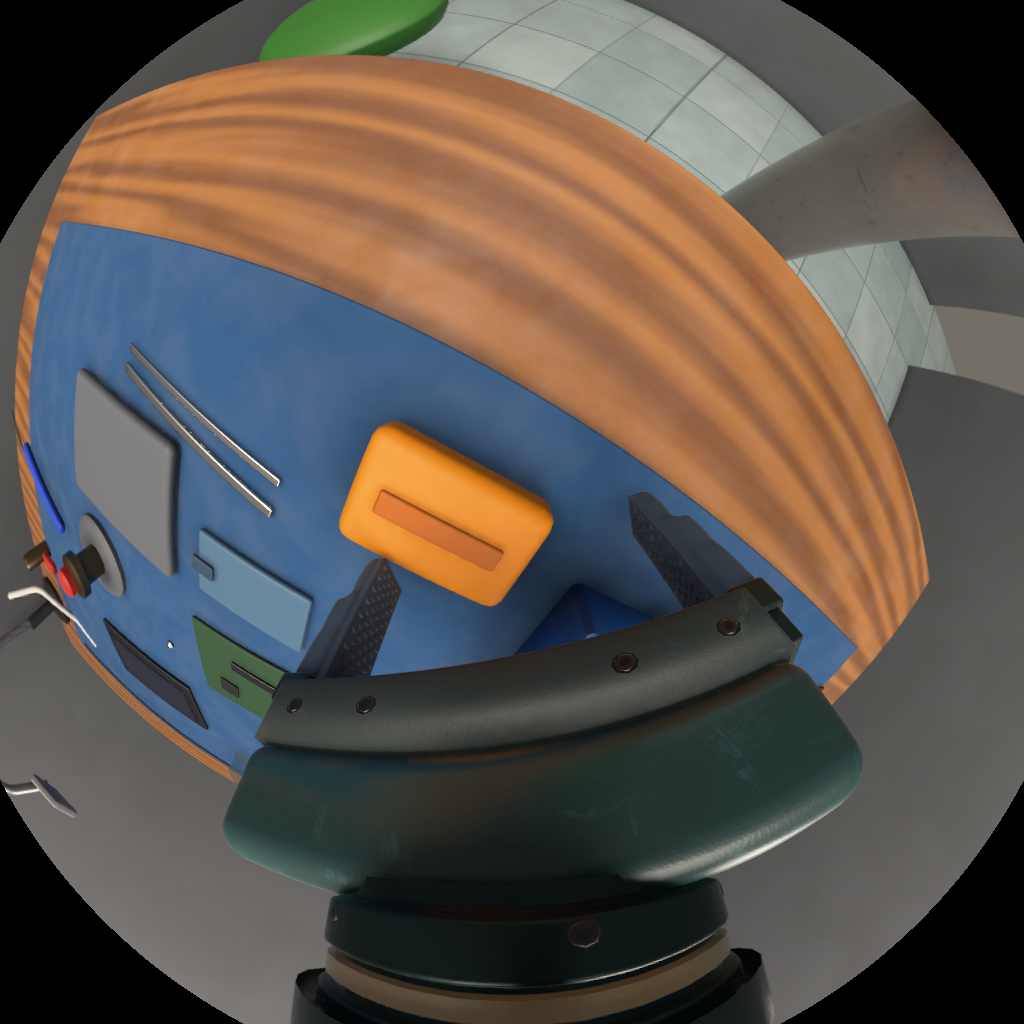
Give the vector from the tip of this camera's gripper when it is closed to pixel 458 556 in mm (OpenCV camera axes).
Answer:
(-22, 5, 2)

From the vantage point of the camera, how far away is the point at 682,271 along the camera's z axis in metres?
0.129

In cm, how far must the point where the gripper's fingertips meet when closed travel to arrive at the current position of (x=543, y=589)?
5.4

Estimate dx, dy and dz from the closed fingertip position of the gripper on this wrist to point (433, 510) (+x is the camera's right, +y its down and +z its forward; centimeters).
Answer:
(-3.1, -1.6, -0.7)

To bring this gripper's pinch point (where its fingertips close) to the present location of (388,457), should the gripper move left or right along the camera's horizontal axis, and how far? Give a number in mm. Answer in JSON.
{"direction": "left", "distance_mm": 49}

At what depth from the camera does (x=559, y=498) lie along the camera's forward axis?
17.2cm

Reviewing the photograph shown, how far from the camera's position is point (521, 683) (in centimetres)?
5.6

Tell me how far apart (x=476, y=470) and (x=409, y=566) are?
5.5cm

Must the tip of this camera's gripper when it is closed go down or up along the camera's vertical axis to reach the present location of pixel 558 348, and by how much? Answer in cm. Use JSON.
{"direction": "up", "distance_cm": 9.0}

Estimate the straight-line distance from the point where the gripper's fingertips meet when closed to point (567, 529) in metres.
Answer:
0.041

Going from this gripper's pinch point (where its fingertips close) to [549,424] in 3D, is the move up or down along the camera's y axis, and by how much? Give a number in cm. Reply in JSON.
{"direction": "up", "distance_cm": 5.6}

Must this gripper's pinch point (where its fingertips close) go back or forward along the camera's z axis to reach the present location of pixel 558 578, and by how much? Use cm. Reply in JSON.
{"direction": "forward", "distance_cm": 3.9}

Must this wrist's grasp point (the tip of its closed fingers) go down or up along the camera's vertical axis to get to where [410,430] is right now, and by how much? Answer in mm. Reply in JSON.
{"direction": "up", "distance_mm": 51}

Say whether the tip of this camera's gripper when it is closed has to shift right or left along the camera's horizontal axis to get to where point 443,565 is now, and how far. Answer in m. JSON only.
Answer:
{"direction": "left", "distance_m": 0.030}

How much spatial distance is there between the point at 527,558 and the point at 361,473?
8.3cm

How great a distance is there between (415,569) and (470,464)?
55 mm

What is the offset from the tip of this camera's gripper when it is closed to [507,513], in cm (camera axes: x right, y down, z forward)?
(0.0, -1.5, -0.6)

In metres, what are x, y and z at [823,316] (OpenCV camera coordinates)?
(0.195, -0.122, 0.130)

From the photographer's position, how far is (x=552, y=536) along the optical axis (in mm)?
180

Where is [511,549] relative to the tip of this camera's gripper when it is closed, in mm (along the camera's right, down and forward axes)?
(2, 1, 1)
